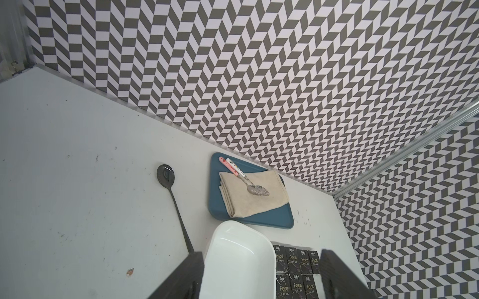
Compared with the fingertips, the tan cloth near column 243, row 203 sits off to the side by two centimetres to the left.
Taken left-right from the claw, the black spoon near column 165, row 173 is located twenty-one centimetres to the left.
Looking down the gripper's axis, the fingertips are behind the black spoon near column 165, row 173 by twenty-nine centimetres.
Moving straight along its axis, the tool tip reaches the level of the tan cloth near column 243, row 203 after thirty-two centimetres.
